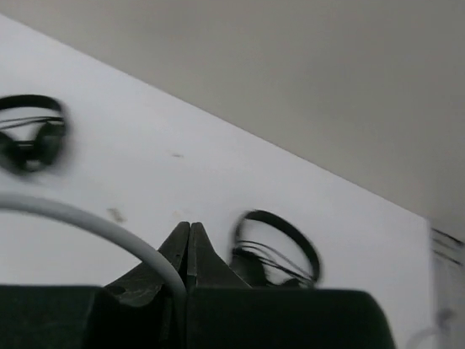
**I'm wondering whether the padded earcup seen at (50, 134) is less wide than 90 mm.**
Yes.

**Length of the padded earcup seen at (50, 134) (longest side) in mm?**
61 mm.

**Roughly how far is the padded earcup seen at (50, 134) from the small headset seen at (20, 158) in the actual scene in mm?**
55 mm.

